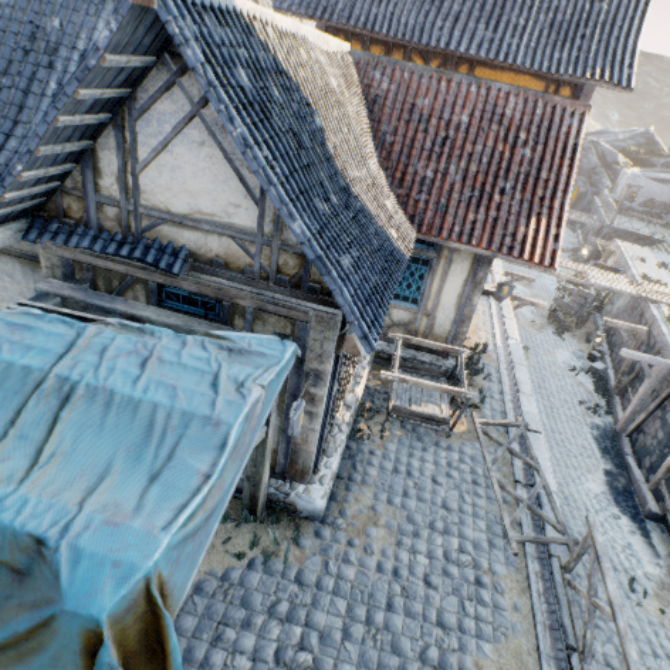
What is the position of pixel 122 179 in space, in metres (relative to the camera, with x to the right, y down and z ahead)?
(-2.54, -1.87, 5.73)

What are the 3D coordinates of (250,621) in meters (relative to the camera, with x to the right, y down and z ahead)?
(-1.04, 3.59, 5.70)

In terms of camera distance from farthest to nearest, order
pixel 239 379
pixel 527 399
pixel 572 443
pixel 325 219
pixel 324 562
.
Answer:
pixel 572 443 → pixel 527 399 → pixel 324 562 → pixel 325 219 → pixel 239 379

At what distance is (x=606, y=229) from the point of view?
3236 centimetres

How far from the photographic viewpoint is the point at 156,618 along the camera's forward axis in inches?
127

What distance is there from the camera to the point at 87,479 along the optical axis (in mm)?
3585

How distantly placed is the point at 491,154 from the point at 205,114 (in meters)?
6.91

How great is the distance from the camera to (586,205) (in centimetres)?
4376

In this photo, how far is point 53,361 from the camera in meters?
4.55

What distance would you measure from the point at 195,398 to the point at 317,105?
191 inches

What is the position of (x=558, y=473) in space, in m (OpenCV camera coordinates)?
(6.67, 4.12, 12.98)

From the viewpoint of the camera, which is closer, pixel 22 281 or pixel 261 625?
pixel 261 625

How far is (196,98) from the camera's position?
510 centimetres

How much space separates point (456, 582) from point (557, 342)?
700 inches

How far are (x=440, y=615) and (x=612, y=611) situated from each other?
7.04ft

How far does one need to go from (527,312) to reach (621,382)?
7576 mm

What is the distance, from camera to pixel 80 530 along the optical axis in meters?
3.11

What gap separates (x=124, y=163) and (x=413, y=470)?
21.6ft

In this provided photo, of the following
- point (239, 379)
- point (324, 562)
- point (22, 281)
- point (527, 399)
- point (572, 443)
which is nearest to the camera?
point (239, 379)

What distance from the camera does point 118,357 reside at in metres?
4.77

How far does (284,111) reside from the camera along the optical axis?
5.57 meters

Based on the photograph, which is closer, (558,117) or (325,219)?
(325,219)

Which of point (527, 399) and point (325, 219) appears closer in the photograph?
point (325, 219)
